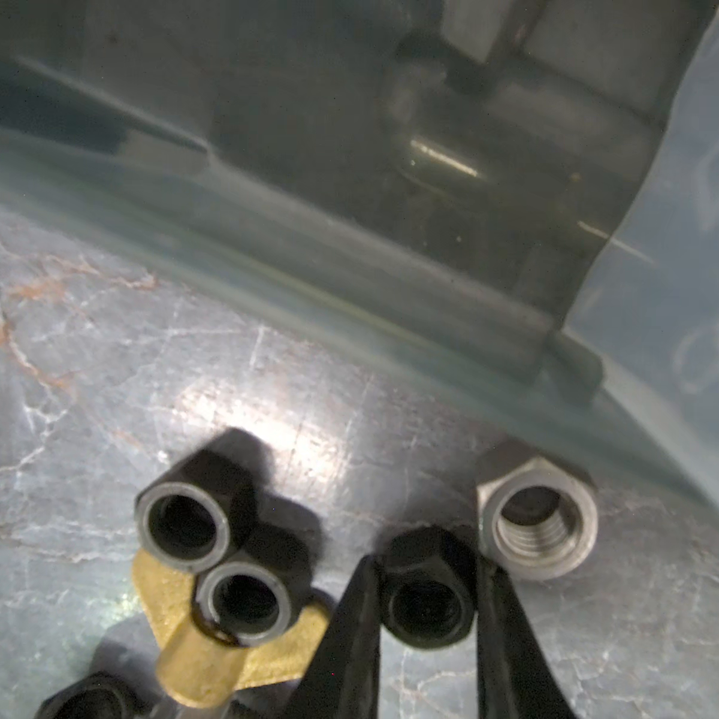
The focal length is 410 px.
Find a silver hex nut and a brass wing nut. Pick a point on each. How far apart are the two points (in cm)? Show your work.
Silver hex nut: pixel (538, 528), depth ≈ 9.0 cm
Brass wing nut: pixel (210, 667), depth ≈ 8.8 cm
Difference in the image plane ≈ 7.7 cm
Depth difference = 9.0 − 8.8 = 0.2 cm
Total distance = √(difference in the image plane² + depth difference²) = √(7.7² + 0.2²) = 7.7 cm
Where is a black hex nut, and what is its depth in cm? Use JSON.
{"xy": [429, 601], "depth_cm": 9.4}
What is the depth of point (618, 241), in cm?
7.7
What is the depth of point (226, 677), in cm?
8.9
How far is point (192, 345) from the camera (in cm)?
8.8
